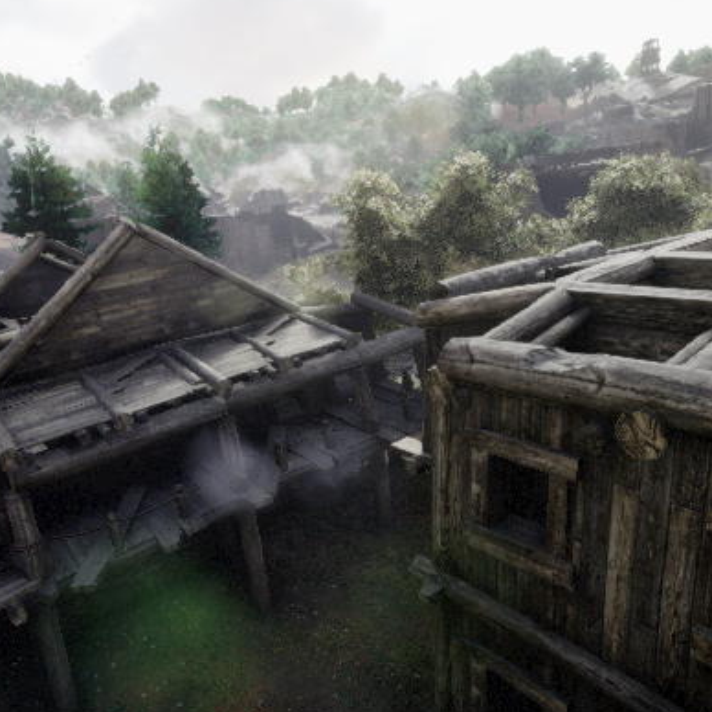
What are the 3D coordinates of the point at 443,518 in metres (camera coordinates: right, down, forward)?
(1.00, 1.96, 7.23)

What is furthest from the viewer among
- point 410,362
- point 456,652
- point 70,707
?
point 410,362

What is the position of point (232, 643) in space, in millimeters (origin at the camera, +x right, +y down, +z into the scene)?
(-2862, 6550, 12951)

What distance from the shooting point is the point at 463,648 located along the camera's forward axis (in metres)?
7.39

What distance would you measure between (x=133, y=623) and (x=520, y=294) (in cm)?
1143

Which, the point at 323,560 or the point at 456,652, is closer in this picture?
the point at 456,652

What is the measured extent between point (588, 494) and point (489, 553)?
1.49 metres

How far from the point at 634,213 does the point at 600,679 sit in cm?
2201

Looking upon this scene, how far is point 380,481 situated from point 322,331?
4399 millimetres

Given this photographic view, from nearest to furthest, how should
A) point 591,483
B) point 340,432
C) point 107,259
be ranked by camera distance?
point 591,483, point 107,259, point 340,432

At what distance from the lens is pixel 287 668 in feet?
40.4

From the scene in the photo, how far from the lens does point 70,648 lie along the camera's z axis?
1252 centimetres

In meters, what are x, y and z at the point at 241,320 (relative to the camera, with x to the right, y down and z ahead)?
(-3.16, -0.95, 15.58)

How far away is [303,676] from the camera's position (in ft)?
40.5

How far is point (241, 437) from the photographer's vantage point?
51.5 ft

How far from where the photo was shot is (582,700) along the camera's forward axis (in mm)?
6279

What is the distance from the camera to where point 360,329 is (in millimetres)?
18679

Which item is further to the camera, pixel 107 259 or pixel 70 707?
pixel 107 259

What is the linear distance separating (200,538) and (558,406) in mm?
11754

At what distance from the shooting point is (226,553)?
15.2m

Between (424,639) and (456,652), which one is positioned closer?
(456,652)

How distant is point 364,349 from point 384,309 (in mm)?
2253

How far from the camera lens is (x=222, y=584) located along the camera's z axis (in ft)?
47.6
